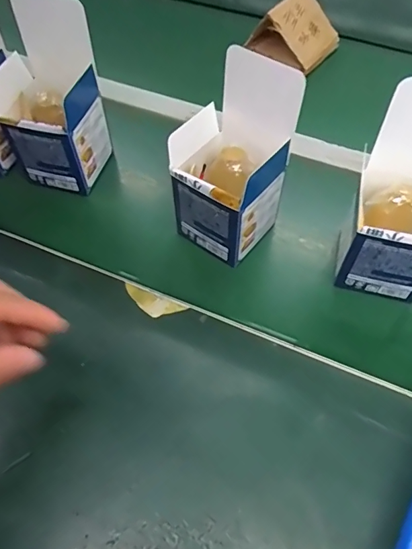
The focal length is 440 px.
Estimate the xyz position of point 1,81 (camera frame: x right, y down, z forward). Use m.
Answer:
(-0.218, -0.205, 0.468)

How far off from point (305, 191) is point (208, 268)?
0.160 metres

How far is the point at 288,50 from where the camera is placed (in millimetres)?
650

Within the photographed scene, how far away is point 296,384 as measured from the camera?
1.311ft

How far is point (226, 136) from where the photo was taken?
45.5cm

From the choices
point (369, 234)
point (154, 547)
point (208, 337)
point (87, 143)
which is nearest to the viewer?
point (154, 547)

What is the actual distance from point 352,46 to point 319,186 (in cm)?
35.6

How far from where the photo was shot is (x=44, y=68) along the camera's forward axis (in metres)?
0.489

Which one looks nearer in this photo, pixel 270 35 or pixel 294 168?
pixel 294 168

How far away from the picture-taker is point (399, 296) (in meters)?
0.439

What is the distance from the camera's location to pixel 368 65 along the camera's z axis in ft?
2.336

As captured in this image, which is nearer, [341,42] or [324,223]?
[324,223]

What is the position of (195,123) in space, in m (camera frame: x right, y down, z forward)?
(-0.010, -0.146, 0.422)

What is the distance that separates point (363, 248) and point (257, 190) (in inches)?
4.38

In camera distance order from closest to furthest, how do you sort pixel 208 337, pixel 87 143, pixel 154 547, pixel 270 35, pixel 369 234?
1. pixel 154 547
2. pixel 369 234
3. pixel 208 337
4. pixel 87 143
5. pixel 270 35

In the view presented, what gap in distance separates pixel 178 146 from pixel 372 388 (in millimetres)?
287

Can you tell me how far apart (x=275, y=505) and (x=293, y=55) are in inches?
23.48

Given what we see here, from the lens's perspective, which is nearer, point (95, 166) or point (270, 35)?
point (95, 166)

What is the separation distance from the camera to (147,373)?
417 mm

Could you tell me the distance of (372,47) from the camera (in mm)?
695

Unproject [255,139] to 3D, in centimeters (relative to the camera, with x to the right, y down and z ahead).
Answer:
(4.8, -13.3, 43.0)

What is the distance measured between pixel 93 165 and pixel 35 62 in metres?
0.125

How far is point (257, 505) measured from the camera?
351 mm
